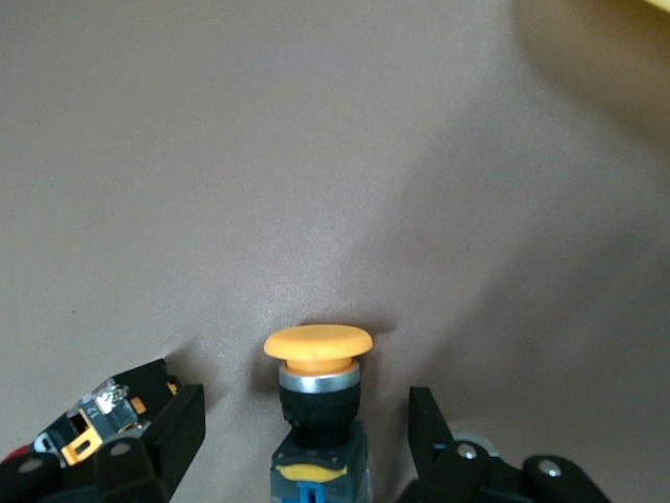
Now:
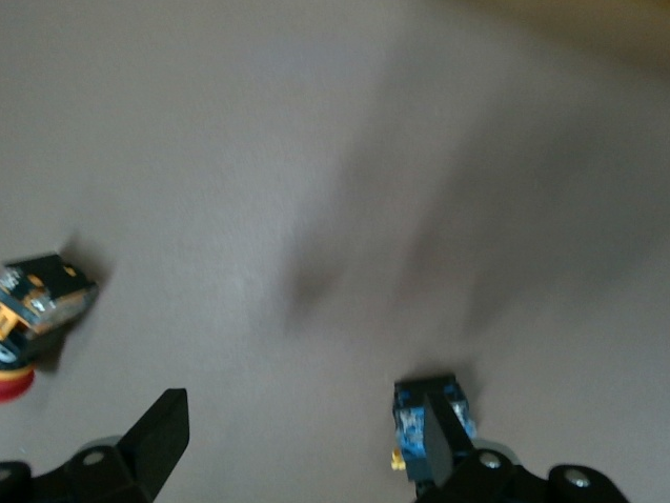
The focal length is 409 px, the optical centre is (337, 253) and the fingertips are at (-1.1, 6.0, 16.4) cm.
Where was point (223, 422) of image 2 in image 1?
out of view
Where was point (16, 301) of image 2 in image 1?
[108, 429]
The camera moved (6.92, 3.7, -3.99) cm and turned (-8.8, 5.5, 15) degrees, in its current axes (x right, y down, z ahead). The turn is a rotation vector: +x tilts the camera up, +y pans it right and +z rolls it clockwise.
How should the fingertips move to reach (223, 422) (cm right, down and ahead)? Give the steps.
In image 1: out of view, so can't triangulate
Depth ≈ 23.1 cm
Right of the camera ≈ -6.5 cm
Down from the camera ≈ 9.7 cm
Offset = (right, down, depth) - fingertips = (-6.5, 9.7, 23.1) - (-1.1, 6.0, 16.4) = (-5.4, 3.7, 6.7) cm
Between the fingers? no
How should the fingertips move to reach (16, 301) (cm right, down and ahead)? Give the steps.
In image 1: (108, 429)
Lens distortion: small
Corrected for the turn = (108, 429) rotated by (8.8, -5.5, -15) degrees = (117, 423)
Parallax in y = 423 - 301 = 122 px
Pixels from centre = 423 - 253 = 170 px
Depth = (focal length * move down - pixels from centre * move ahead) / parallax = (409 * 3.7 - 170 * (-3.99)) / 122 = (1513.3 - (-678.3)) / 122 = 2191.6 / 122 = 18.0 cm
Right of the camera ≈ -14.3 cm
Down from the camera ≈ 2.2 cm
Offset = (right, down, depth) - fingertips = (-14.3, 2.2, 18.0) - (-1.1, 6.0, 16.4) = (-13.2, -3.8, 1.6) cm
Between the fingers? no
